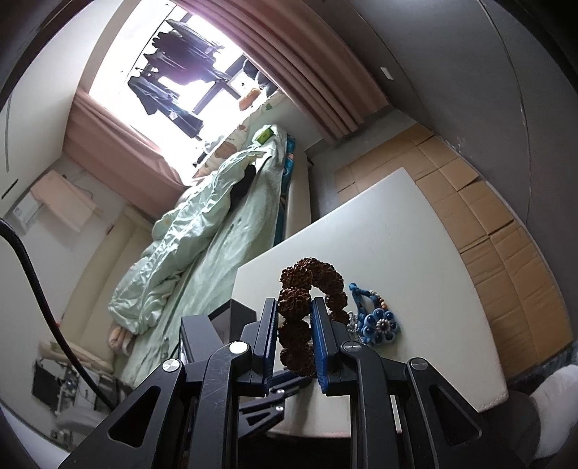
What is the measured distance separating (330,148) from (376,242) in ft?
5.241

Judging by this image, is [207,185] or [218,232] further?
[207,185]

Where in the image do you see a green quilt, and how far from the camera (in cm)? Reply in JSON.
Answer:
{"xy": [202, 224], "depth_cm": 87.8}

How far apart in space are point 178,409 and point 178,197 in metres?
2.272

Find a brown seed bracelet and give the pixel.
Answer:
[294,299]

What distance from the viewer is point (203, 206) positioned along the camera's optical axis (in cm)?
129.9

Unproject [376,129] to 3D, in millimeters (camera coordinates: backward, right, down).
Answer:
(-1350, 602, -852)

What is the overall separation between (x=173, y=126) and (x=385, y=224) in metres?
2.959

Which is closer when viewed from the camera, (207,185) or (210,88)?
(207,185)

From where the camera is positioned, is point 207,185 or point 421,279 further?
point 207,185

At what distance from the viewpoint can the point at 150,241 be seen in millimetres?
2238

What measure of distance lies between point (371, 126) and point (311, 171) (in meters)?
0.598

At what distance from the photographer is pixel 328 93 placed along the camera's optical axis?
4.090 feet

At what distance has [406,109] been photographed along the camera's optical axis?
1.070 m

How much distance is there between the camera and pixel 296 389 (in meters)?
0.224

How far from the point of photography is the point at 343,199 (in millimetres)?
1180

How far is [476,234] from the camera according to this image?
0.539m

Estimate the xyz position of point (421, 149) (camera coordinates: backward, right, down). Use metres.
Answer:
(-0.931, 0.665, -0.511)

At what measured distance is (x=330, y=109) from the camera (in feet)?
4.419
